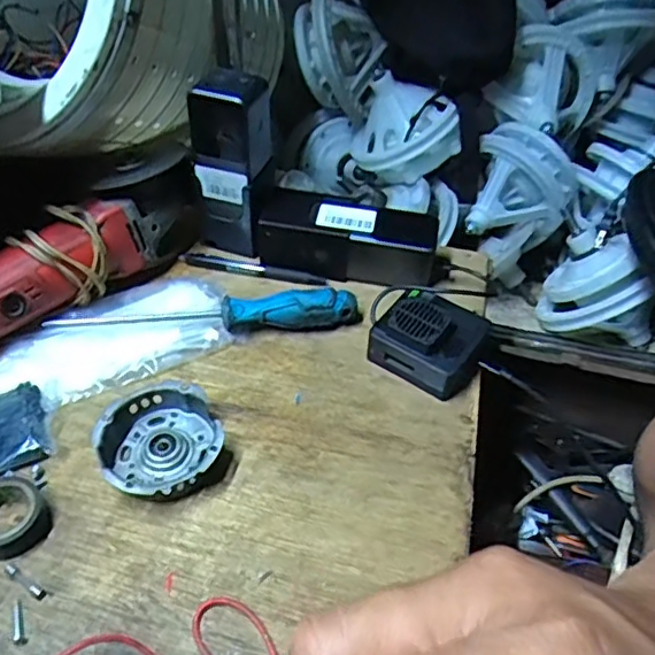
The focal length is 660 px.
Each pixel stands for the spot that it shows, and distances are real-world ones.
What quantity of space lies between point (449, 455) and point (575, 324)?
31.3 centimetres

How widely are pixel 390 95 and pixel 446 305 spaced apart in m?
0.32

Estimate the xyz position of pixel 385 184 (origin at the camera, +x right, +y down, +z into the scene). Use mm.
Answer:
(69, -170, 783)

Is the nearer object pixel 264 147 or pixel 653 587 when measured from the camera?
pixel 653 587

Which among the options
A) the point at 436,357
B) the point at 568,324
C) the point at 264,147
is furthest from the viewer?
the point at 568,324

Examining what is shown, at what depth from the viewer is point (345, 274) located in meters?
0.59

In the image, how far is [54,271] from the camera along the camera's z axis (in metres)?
0.52

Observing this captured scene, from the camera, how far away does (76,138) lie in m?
0.52

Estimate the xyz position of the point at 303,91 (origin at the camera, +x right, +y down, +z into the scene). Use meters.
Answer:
(-0.028, -0.282, 0.785)

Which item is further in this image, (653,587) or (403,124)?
(403,124)

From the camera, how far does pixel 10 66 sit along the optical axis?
63.6 centimetres

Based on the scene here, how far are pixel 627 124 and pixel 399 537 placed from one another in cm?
63.9

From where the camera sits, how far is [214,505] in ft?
1.47

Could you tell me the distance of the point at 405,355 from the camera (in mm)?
507

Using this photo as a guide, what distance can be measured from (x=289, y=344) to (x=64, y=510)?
20.9 cm

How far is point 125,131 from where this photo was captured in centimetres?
56.9

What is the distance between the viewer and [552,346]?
2.440ft

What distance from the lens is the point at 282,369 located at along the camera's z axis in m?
0.53

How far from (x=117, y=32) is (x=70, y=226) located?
0.16m

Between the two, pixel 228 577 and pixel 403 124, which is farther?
pixel 403 124

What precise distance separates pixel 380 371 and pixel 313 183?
34.6 cm

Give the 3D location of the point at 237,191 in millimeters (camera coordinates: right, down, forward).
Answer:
(-78, -117, 566)

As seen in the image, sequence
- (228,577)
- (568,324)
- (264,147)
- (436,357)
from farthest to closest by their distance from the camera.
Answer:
(568,324) → (264,147) → (436,357) → (228,577)
